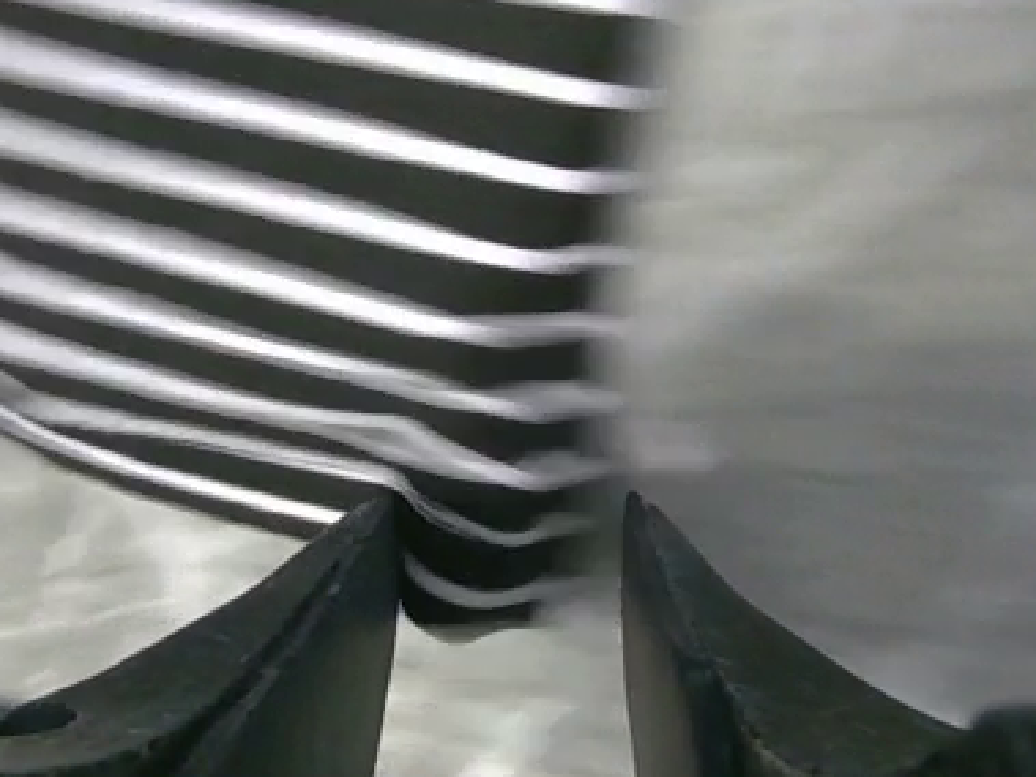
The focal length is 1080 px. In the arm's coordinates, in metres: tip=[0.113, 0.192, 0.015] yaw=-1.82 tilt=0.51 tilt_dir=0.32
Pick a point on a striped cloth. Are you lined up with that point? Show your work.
Striped cloth: at (162, 102)
Spot straight below the gripper: (528, 498)
Offset right in the picture: about -0.051 m
Offset up in the picture: about 0.055 m
Picture right, in the arm's axes = (cos(yaw), sin(yaw)) = (cos(-1.82), sin(-1.82)) = (-0.247, -0.969)
Picture up, in the arm's axes = (-sin(yaw), cos(yaw)) = (0.969, -0.247)
Move = offset right * picture right + offset up * picture up = -0.051 * (-0.247, -0.969) + 0.055 * (0.969, -0.247) = (0.066, 0.036) m
New position = tip + move = (0.113, 0.192) + (0.066, 0.036) = (0.179, 0.228) m
Distance to move = sqrt(0.066^2 + 0.036^2) = 0.075 m
Lined up (within 0.02 m)? 0.075 >= 0.02, so no
